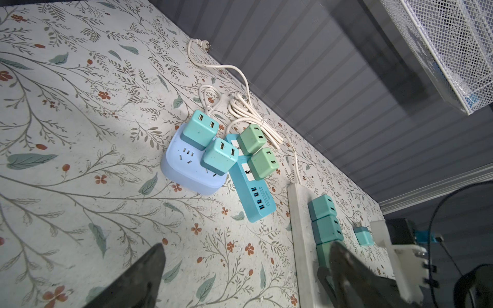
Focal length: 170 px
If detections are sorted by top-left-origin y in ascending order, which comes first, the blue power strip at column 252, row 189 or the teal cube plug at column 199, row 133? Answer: The teal cube plug
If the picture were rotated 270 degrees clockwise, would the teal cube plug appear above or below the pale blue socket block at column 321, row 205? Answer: Below
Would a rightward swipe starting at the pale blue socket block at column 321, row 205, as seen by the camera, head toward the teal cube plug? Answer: No
